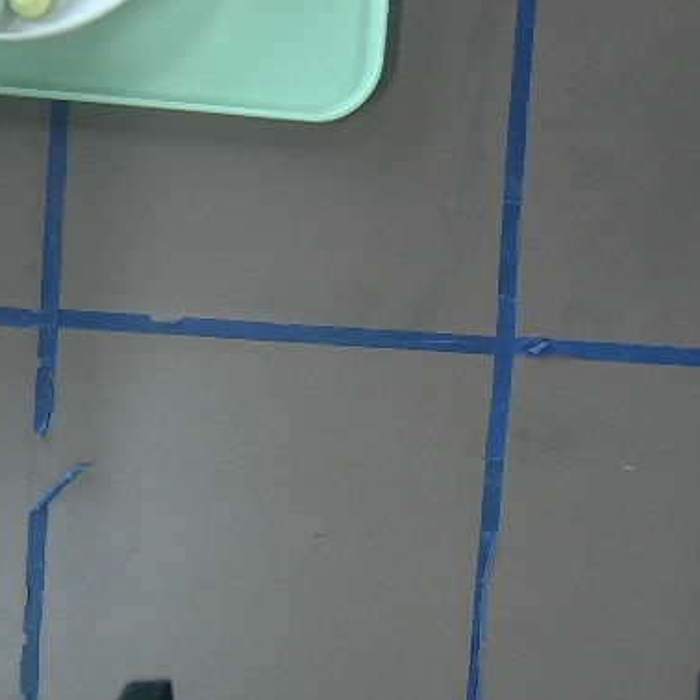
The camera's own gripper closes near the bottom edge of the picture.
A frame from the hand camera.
Query: Is the rectangular mint-green tray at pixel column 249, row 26 at a distance of less than 30 inches from the tips of the gripper fingers? (Y/N)
Result: Y.
